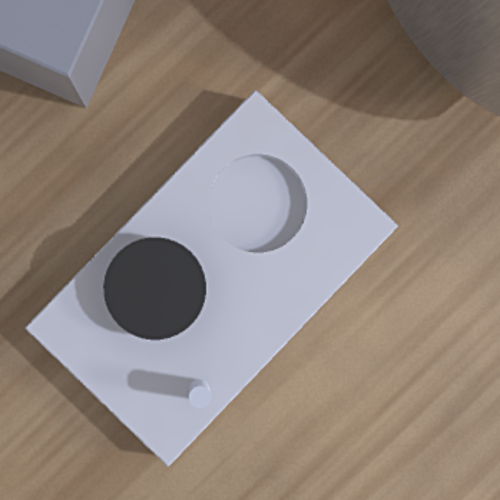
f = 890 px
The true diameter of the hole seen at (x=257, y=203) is 3.2 cm.
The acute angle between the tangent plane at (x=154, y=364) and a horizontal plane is 0°.
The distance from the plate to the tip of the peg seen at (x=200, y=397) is 2.0 cm.
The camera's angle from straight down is 5°.
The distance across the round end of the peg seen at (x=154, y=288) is 3.2 cm.
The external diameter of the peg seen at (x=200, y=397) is 0.7 cm.
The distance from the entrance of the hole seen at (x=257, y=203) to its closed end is 0.5 cm.
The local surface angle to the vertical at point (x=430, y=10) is 0°.
